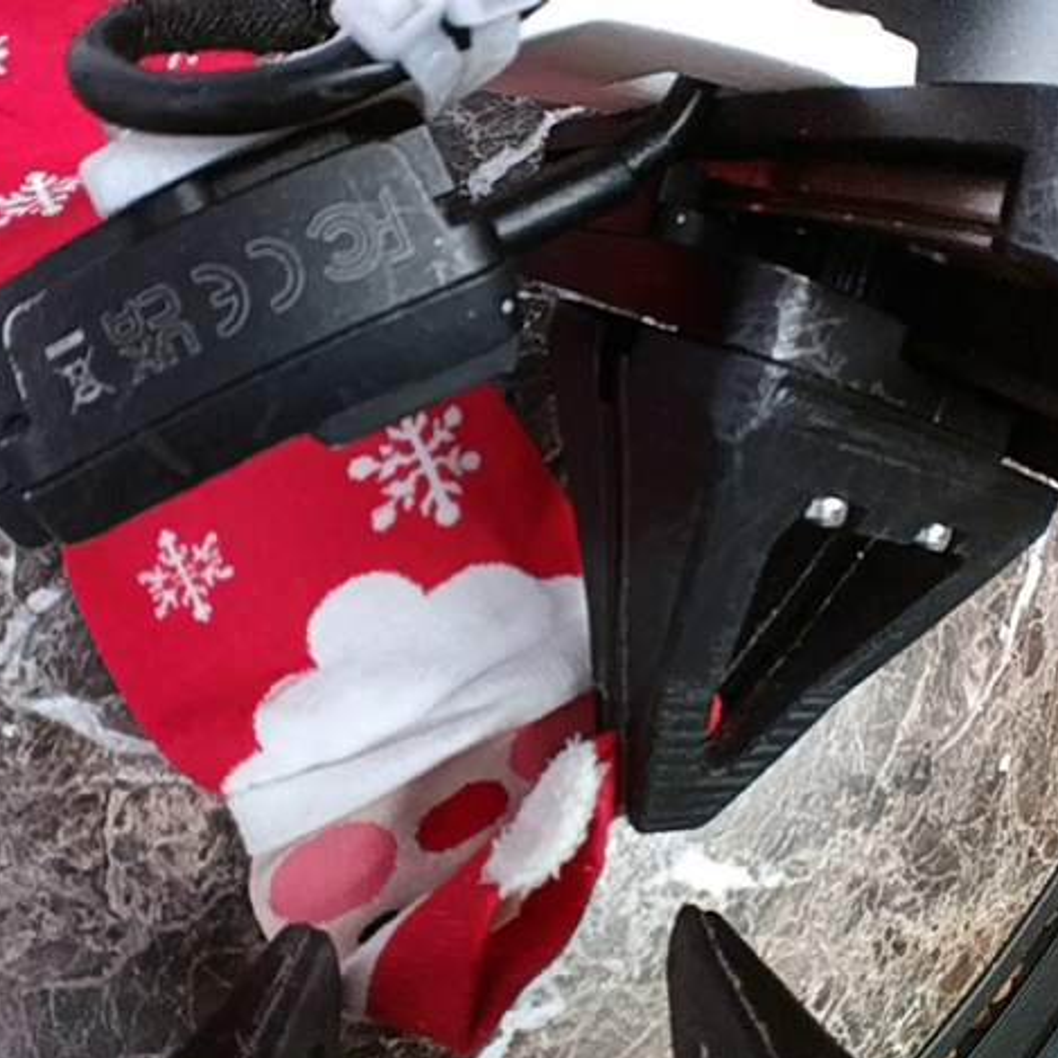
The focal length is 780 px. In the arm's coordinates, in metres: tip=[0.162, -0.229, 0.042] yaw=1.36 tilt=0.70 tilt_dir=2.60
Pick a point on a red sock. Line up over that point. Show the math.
Red sock: pixel (341, 630)
Where the gripper would land: (497, 942)
Offset right in the picture ≈ -0.019 m
Offset up in the picture ≈ 0.045 m
Picture right, in the arm's axes = (cos(yaw), sin(yaw)) = (cos(1.36), sin(1.36)) = (0.209, 0.978)
Picture up, in the arm's axes = (-sin(yaw), cos(yaw)) = (-0.978, 0.209)
Move = offset right × picture right + offset up × picture up = -0.019 × (0.209, 0.978) + 0.045 × (-0.978, 0.209) = (-0.048, -0.009) m
New position = tip + move = (0.162, -0.229) + (-0.048, -0.009) = (0.114, -0.238) m
Length of the move = √((-0.048)² + (-0.009)²) = 0.049 m
Lined up before moving (within 0.02 m)? 0.049 ≥ 0.02, so no
